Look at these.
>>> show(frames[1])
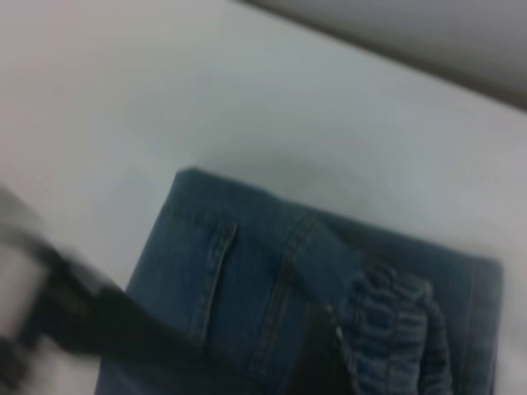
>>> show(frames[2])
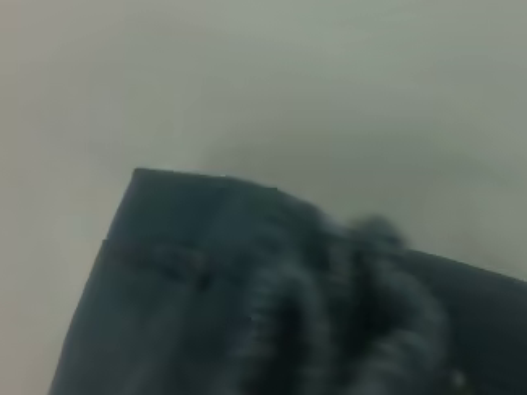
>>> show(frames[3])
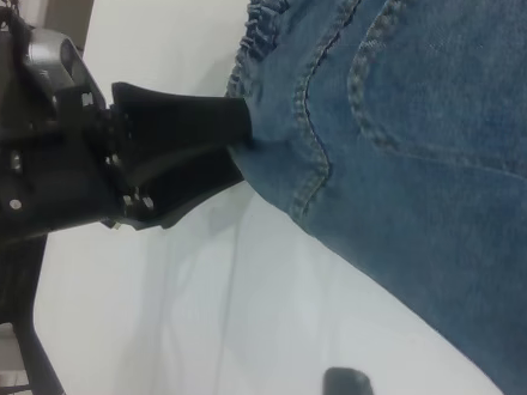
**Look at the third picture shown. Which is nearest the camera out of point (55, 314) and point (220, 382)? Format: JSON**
{"answer": "point (220, 382)"}

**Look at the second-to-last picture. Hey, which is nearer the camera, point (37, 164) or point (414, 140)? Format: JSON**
{"answer": "point (414, 140)"}

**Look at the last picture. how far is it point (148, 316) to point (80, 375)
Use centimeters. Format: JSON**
{"answer_cm": 15.8}

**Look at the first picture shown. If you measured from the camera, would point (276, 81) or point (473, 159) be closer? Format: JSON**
{"answer": "point (473, 159)"}

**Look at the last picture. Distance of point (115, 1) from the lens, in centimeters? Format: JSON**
{"answer_cm": 71.7}

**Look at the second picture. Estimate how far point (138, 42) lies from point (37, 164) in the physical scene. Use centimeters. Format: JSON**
{"answer_cm": 8.1}

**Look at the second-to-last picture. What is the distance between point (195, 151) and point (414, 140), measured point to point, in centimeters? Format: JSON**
{"answer_cm": 11.0}

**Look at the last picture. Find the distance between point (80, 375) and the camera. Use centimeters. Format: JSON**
{"answer_cm": 68.3}

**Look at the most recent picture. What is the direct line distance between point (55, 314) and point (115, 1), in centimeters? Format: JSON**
{"answer_cm": 32.5}

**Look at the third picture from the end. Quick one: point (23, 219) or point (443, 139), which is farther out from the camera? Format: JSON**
{"answer": "point (23, 219)"}

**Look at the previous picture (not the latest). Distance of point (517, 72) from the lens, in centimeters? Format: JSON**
{"answer_cm": 42.1}

